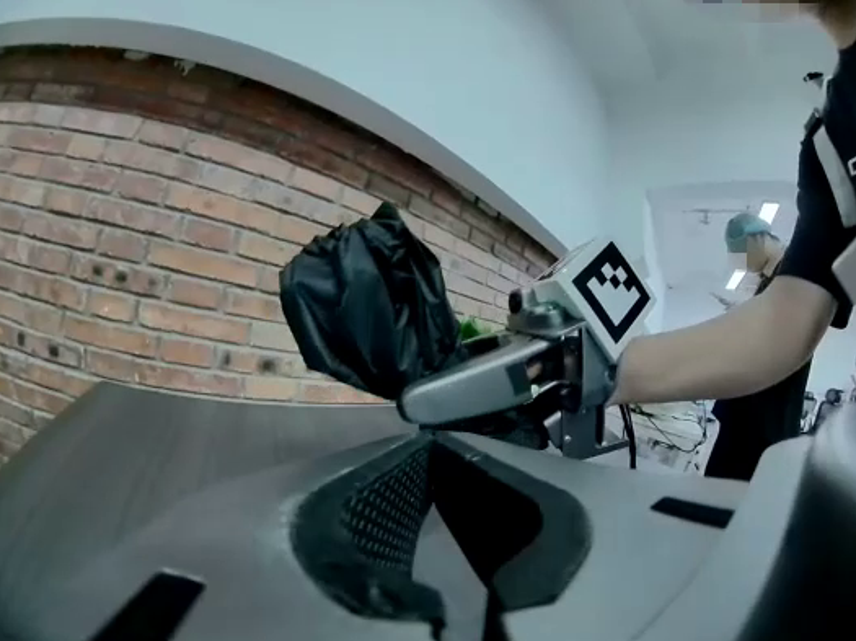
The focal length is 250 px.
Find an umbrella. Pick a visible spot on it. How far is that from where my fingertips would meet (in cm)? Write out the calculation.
Where the fingertips would meet: at (450, 427), depth: about 11.0 cm
Umbrella: at (370, 310), depth: about 13.7 cm
Forward = object depth - fingertip depth = 13.7 - 11.0 = 2.7 cm
Right of the fingertips: about -4.3 cm
Down from the fingertips: about -5.6 cm
Distance = sqrt(forward^2 + right^2 + down^2) = sqrt(2.7^2 + (-4.3)^2 + (-5.6)^2) = 7.6 cm
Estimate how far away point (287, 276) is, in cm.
14.1
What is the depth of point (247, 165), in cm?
40.3
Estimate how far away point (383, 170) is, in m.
0.594
